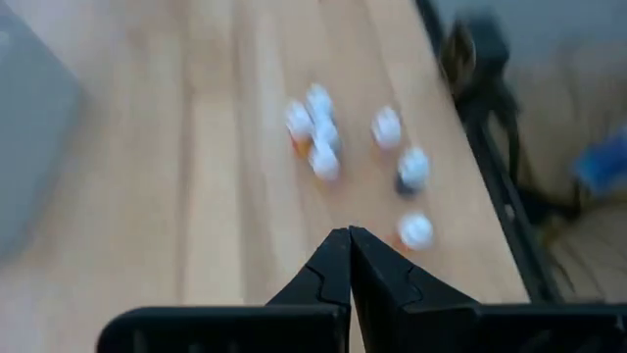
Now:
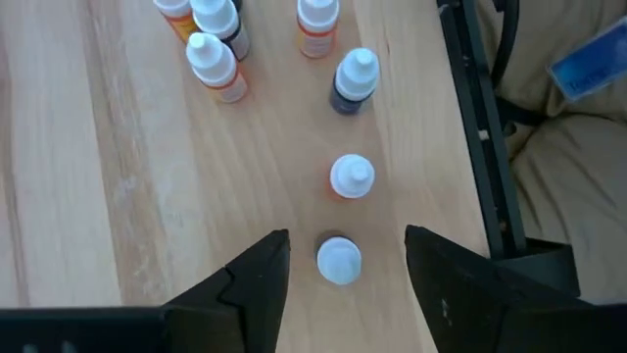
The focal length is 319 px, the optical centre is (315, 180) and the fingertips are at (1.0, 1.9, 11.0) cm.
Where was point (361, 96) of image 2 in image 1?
[417, 185]
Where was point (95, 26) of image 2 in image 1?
[244, 146]
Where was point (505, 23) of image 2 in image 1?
[509, 138]
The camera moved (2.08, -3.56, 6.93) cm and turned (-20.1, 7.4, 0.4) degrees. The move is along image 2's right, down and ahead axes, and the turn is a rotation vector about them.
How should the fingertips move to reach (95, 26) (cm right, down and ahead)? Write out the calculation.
Same point in image 1: (244, 146)
Lens distortion: small
With the camera's turn undone = (244, 146) rotated by (20.1, -7.4, -0.4) degrees = (187, 20)
Shift in x = 187 - 95 = 92 px
Pixels from centre = 187 - 315 = -128 px
Depth = (focal length * move right - pixels from centre * move ahead) / shift = (319 * 2.08 - (-128) * 6.93) / 92 = (663.52 - (-887.04)) / 92 = 1550.56 / 92 = 16.9 cm
Right of the camera ≈ -11.9 cm
Down from the camera ≈ -8.2 cm
From the fingertips = (right, down, depth) - fingertips = (-11.9, -8.2, 16.9) - (1.0, 1.9, 11.0) = (-12.9, -10.1, 5.9) cm
Would closing now pinch that exact spot? no
